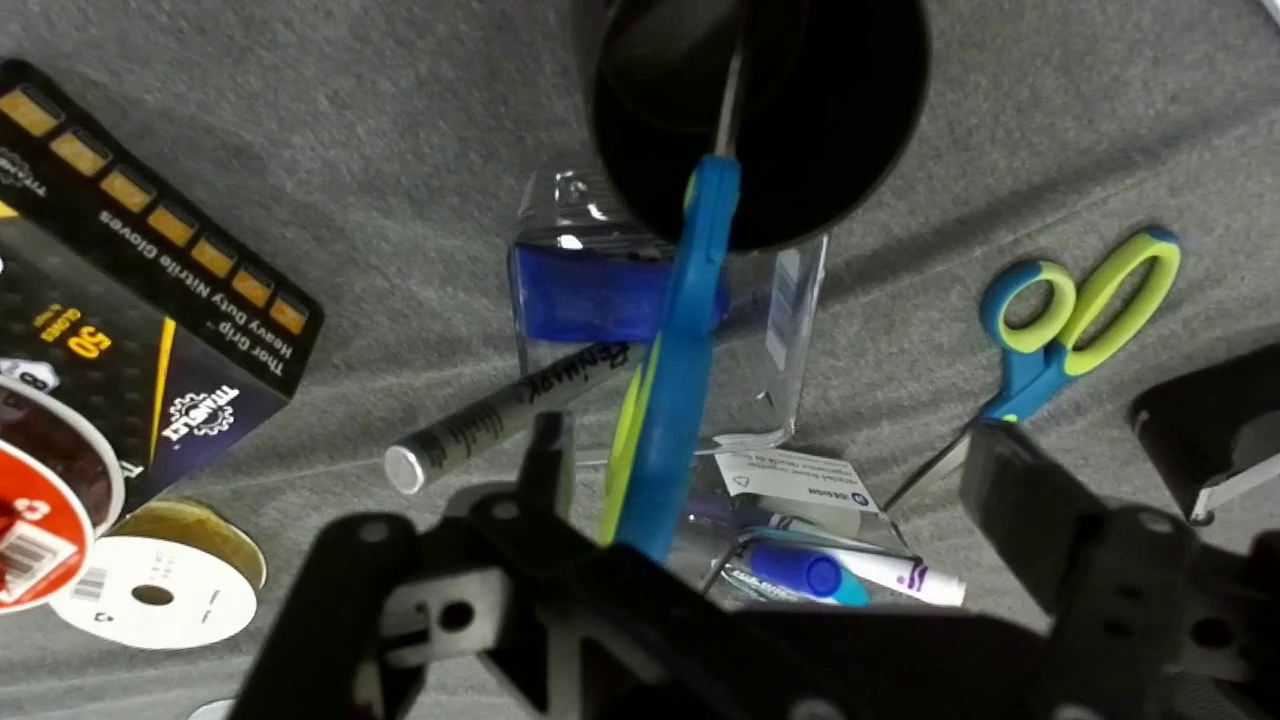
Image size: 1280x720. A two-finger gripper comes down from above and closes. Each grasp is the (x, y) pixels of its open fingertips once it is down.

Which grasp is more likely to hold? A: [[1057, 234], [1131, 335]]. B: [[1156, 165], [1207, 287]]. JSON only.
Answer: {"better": "A", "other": "slips"}

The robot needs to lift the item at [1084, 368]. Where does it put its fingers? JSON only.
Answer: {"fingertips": [[1092, 232], [1121, 356]]}

